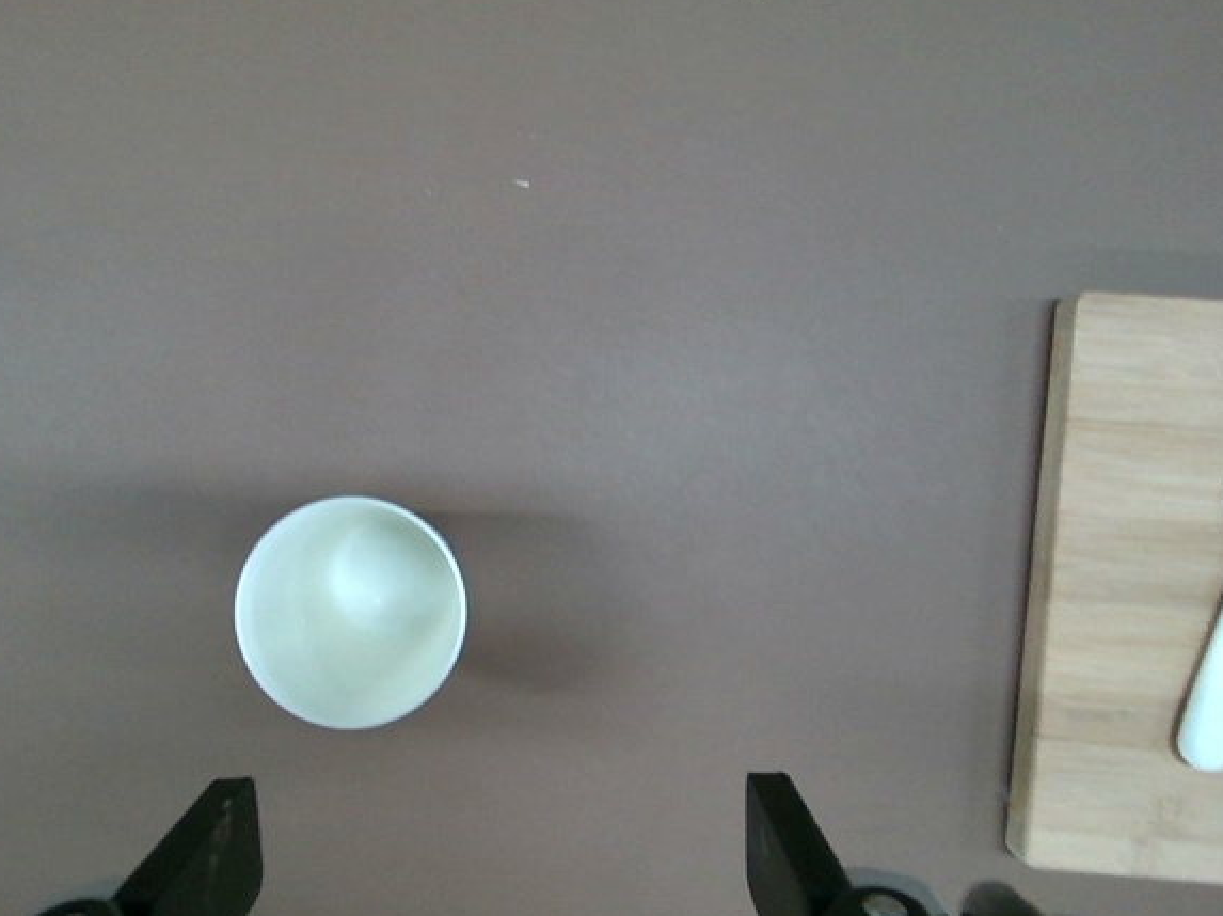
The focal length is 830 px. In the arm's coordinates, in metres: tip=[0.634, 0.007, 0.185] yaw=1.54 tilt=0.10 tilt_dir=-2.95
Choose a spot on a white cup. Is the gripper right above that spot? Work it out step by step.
White cup: pixel (348, 609)
Going straight down, the gripper lands at: (536, 620)
Error right in the picture ≈ -0.078 m
Error up in the picture ≈ 0.006 m
Picture right, in the arm's axes = (cos(yaw), sin(yaw)) = (cos(1.54), sin(1.54)) = (0.031, 1.000)
Picture up, in the arm's axes = (-sin(yaw), cos(yaw)) = (-1.000, 0.031)
Move = error right × picture right + error up × picture up = -0.078 × (0.031, 1.000) + 0.006 × (-1.000, 0.031) = (-0.008, -0.078) m
Goal = tip + move = (0.634, 0.007) + (-0.008, -0.078) = (0.626, -0.071) m
Distance to move = √((-0.008)² + (-0.078)²) = 0.078 m
Lined up (within 0.02 m)? 0.078 ≥ 0.02, so no
